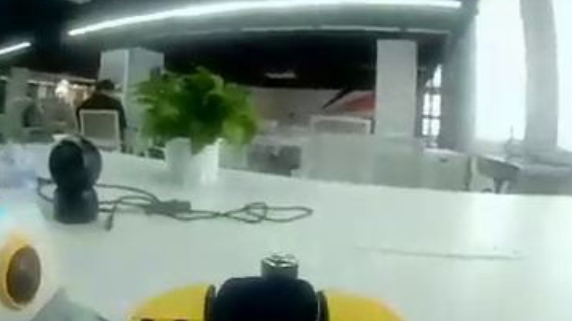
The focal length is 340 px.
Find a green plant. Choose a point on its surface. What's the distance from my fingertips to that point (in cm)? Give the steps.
Where the fingertips would meet: at (308, 271), depth ≈ 12.8 cm
Green plant: at (194, 106), depth ≈ 85.5 cm
Forward = object depth - fingertip depth = 85.5 - 12.8 = 72.7 cm
Right of the fingertips ≈ -23.4 cm
Down from the fingertips ≈ -12.4 cm
Straight-line distance = sqrt(forward^2 + right^2 + down^2) = sqrt(72.7^2 + (-23.4)^2 + (-12.4)^2) = 77.4 cm
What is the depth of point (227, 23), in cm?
466.3
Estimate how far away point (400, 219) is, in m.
0.689
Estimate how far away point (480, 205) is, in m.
0.828
